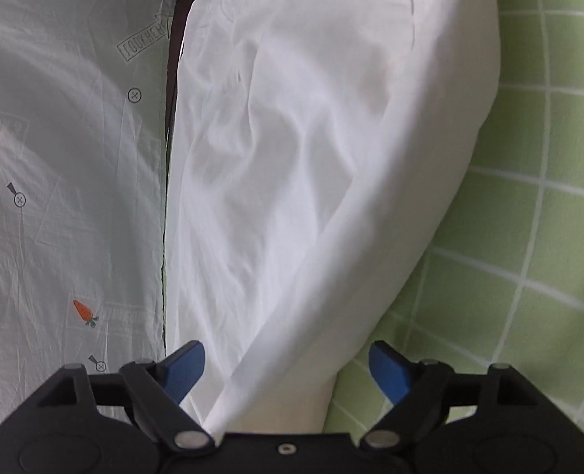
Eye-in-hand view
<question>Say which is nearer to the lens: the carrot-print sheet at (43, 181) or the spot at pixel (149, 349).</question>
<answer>the carrot-print sheet at (43, 181)</answer>
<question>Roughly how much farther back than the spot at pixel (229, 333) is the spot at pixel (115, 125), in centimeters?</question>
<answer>21 centimetres</answer>
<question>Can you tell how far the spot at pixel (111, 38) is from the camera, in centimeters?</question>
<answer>43 centimetres</answer>
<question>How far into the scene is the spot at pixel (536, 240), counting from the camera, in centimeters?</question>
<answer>9 centimetres</answer>
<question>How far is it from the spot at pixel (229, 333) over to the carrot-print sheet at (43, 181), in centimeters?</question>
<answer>47 centimetres</answer>
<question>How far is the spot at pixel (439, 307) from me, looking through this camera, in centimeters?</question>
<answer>13 centimetres</answer>
